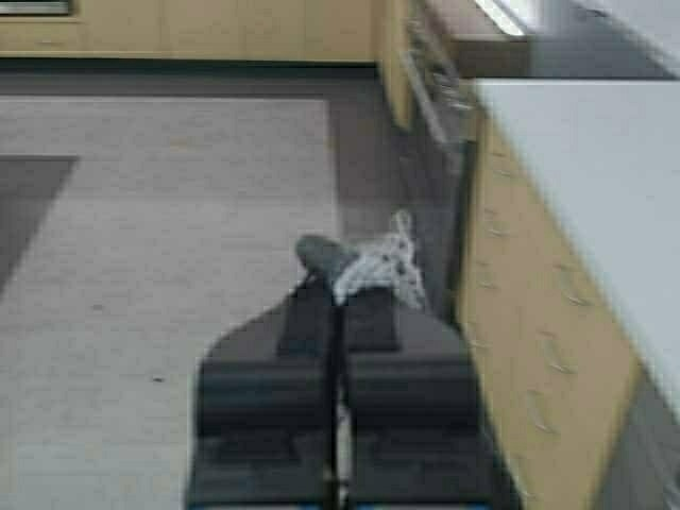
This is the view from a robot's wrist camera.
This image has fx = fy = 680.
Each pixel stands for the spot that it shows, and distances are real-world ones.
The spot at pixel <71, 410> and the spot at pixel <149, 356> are 0.254m apart.
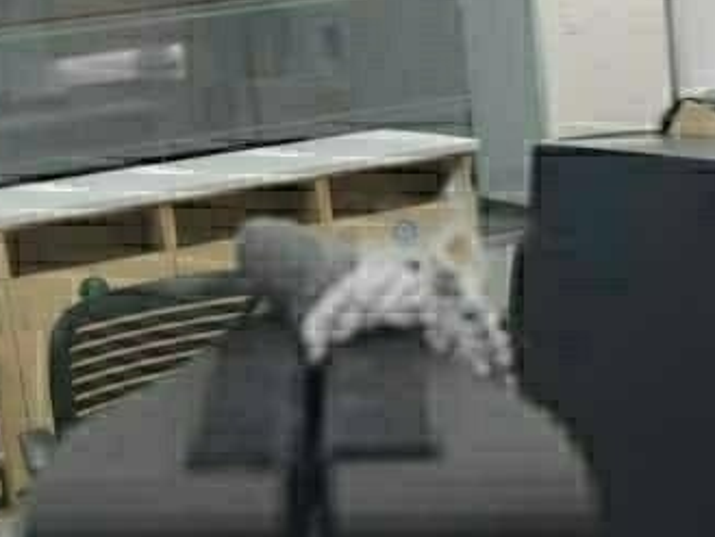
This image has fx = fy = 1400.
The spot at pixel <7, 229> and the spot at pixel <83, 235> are 0.192m apart.
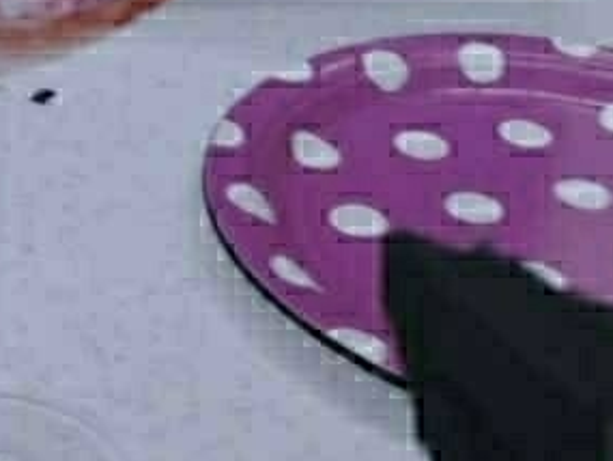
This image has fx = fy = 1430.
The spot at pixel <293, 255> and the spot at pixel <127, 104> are 0.101m apart.
